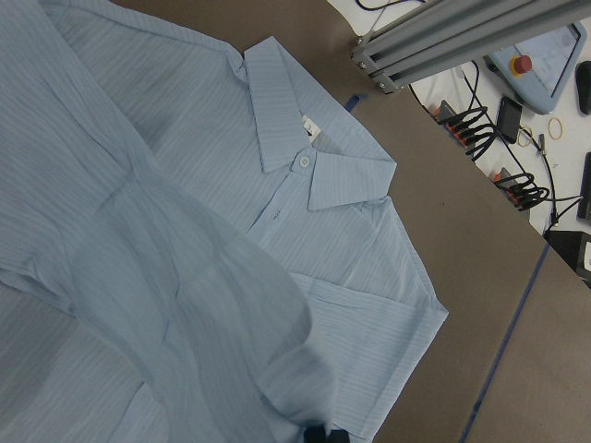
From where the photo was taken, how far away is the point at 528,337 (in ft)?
2.109

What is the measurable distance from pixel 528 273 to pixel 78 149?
614mm

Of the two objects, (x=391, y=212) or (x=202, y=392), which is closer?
(x=202, y=392)

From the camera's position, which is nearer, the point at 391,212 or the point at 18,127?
the point at 18,127

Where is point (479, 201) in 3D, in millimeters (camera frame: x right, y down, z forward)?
(252, -31, 588)

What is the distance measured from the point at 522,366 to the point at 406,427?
229mm

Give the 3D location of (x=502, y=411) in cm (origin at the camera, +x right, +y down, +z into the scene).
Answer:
(29.7, 26.9, 61.5)

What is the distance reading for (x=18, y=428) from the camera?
1.107ft

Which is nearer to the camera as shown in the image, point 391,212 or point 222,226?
point 222,226

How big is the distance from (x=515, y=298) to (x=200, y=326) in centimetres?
51.9

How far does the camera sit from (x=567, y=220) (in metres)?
0.850

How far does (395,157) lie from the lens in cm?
51.8

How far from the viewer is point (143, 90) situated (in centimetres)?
38.1

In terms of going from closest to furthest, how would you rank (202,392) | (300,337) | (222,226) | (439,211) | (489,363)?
1. (300,337)
2. (202,392)
3. (222,226)
4. (439,211)
5. (489,363)

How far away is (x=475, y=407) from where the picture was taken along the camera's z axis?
58.9 cm

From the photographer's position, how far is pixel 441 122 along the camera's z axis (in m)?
0.653

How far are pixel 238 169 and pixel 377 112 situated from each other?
0.188m

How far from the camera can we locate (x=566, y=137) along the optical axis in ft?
2.795

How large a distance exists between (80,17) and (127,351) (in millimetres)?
278

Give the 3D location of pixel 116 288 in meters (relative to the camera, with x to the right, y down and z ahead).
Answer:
(-0.143, 0.052, 0.344)

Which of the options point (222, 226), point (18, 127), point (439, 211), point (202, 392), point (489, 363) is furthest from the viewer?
point (489, 363)

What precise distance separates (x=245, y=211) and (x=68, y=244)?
15.8 cm

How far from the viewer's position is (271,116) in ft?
1.435
